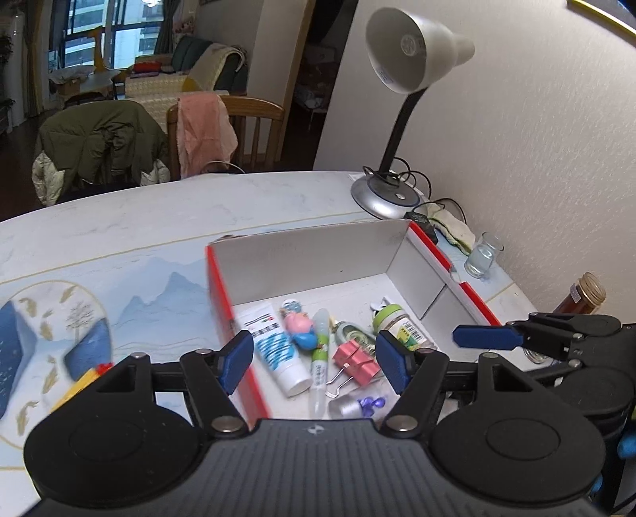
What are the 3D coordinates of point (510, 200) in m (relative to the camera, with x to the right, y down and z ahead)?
(0.473, -0.157, 0.597)

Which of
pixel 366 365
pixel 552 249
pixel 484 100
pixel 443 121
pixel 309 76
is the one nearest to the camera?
pixel 366 365

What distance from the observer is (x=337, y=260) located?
40.7 cm

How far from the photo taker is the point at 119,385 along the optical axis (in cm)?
7.4

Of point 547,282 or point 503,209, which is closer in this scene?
point 547,282

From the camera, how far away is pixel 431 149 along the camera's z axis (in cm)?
76.1

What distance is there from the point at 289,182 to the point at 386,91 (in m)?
0.529

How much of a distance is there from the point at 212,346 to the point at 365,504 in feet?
1.067

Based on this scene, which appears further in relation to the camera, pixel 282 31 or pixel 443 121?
pixel 282 31

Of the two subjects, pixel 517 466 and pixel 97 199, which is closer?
pixel 517 466

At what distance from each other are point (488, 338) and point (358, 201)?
482mm

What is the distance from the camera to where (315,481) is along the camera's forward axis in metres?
0.043

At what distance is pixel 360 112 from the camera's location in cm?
96.8

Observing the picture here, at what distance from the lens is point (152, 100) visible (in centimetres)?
138.7

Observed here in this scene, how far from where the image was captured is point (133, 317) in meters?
0.325

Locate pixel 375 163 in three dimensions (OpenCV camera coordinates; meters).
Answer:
(0.207, -0.351, 0.977)

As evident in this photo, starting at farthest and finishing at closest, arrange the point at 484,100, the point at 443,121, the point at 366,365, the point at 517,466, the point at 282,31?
the point at 282,31 → the point at 443,121 → the point at 484,100 → the point at 366,365 → the point at 517,466

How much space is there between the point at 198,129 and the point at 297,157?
1.629 meters

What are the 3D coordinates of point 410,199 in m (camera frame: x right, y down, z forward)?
(0.215, -0.148, 0.636)

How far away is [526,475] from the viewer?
3.4cm

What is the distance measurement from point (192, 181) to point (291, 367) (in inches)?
17.45

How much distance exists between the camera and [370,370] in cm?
31.0

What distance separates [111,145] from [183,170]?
0.337 metres
